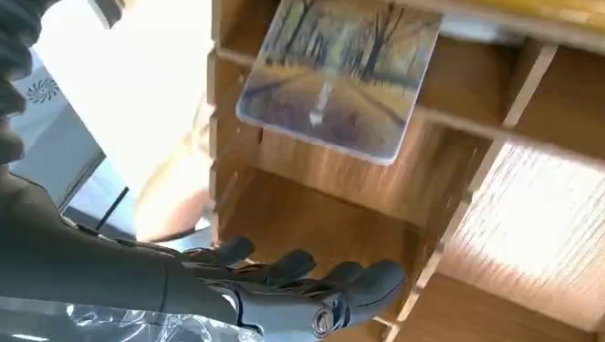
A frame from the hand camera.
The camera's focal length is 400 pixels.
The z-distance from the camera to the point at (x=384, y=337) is 0.199 metres.
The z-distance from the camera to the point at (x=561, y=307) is 0.213 metres.
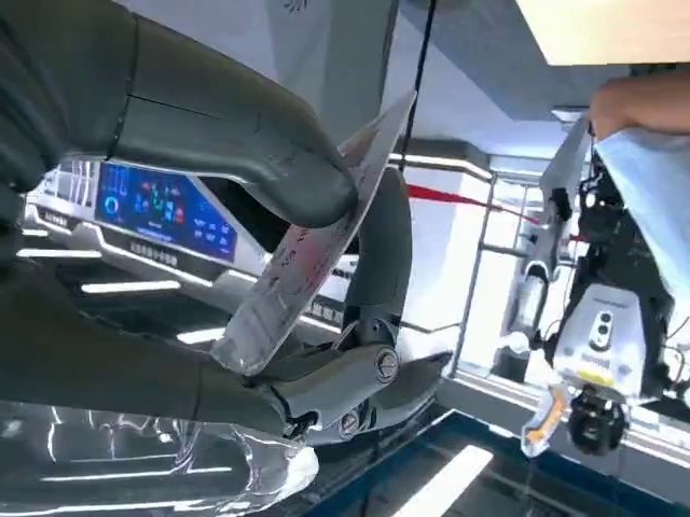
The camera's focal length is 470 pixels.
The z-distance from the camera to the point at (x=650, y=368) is 1.528 metres.
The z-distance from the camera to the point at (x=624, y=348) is 1.531 metres.
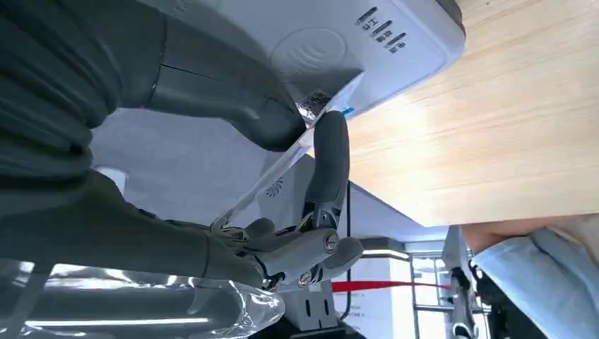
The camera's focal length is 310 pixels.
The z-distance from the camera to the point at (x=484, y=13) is 0.124 metres.
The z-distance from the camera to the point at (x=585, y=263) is 0.518 metres.
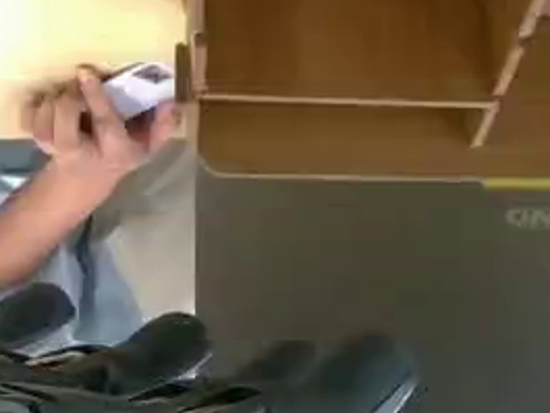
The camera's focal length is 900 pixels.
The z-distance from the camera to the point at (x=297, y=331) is 0.409 metres.
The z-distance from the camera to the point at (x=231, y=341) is 0.402 metres.
